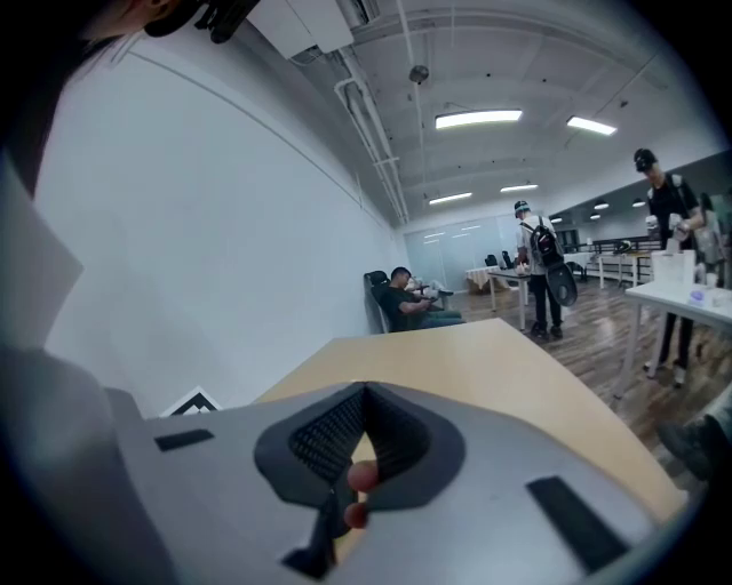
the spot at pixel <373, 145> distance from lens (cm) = 175
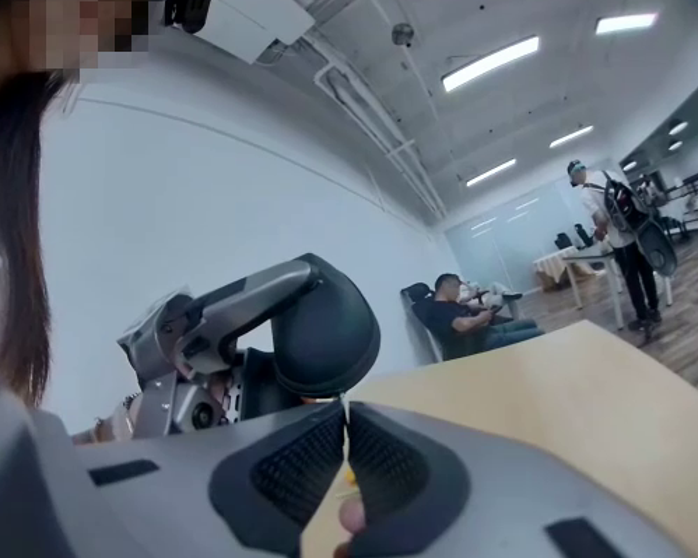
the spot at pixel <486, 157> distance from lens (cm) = 399
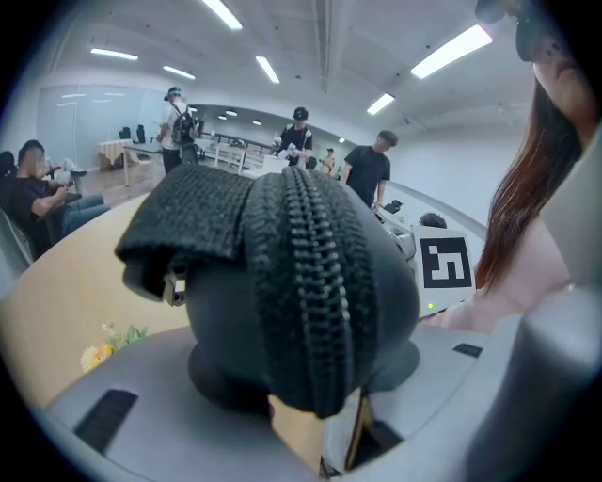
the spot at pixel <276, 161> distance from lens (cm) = 141
